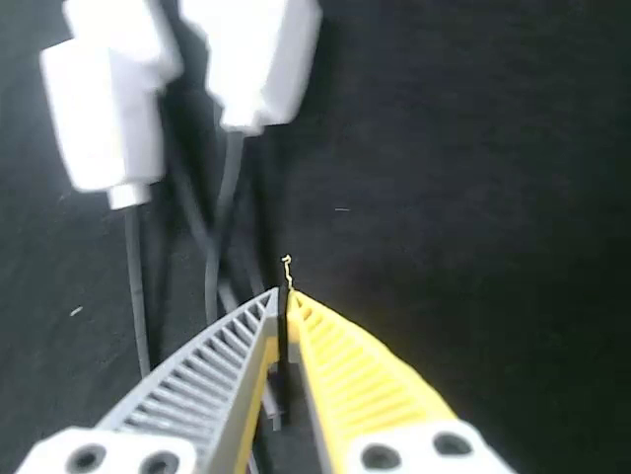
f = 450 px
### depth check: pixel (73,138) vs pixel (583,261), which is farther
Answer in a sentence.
Between pixel (583,261) and pixel (73,138), the one that lies farther from the camera is pixel (73,138).

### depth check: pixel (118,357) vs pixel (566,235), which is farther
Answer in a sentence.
Between pixel (566,235) and pixel (118,357), the one that lies farther from the camera is pixel (118,357).

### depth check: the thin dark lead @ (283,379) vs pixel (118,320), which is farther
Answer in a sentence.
Between pixel (118,320) and the thin dark lead @ (283,379), the one that lies farther from the camera is pixel (118,320).

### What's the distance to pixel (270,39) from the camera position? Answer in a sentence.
The distance between the lens and pixel (270,39) is 142 mm.

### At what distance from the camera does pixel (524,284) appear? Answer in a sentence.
The estimated depth of pixel (524,284) from the camera is 131 mm.

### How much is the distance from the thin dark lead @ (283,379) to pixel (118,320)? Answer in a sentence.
The real-world distance between the thin dark lead @ (283,379) and pixel (118,320) is approximately 69 mm.

